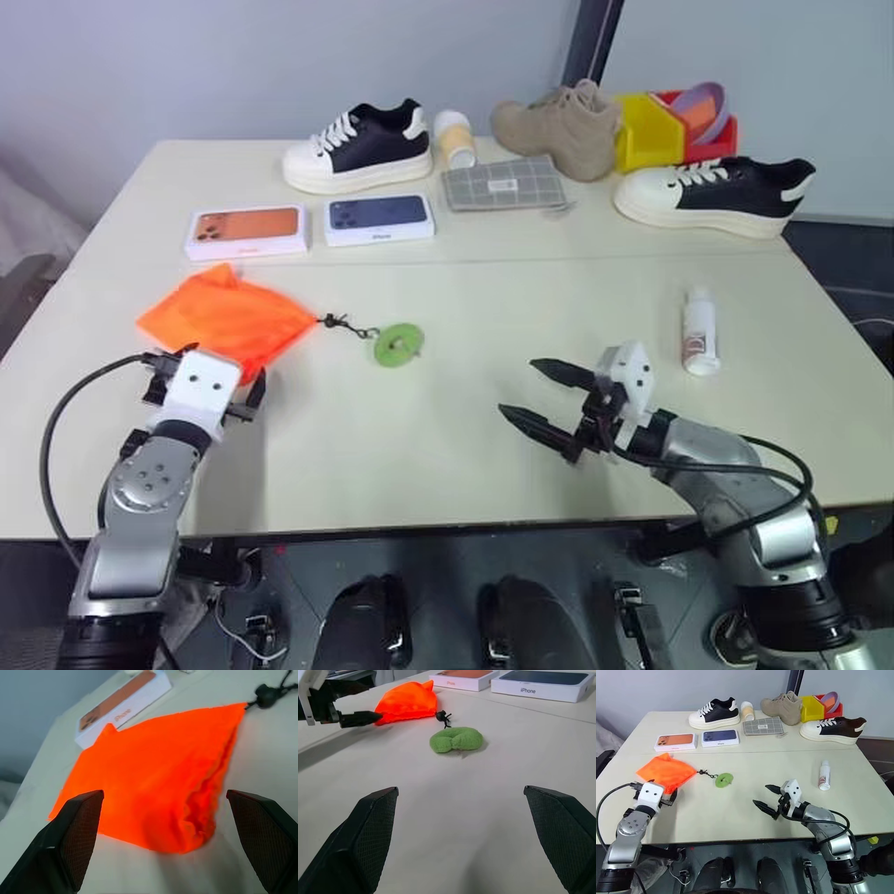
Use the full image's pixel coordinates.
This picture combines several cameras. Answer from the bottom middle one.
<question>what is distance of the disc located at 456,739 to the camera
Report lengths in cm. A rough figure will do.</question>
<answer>24 cm</answer>
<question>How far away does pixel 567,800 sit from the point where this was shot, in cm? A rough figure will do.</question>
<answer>7 cm</answer>
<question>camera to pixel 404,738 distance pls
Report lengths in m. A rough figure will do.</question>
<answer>0.30 m</answer>
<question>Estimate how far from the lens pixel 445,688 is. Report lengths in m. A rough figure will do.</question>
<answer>0.49 m</answer>
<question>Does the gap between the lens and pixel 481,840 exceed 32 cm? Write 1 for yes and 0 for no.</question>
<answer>0</answer>
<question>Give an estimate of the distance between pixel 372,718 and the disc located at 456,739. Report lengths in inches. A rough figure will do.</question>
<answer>7 in</answer>
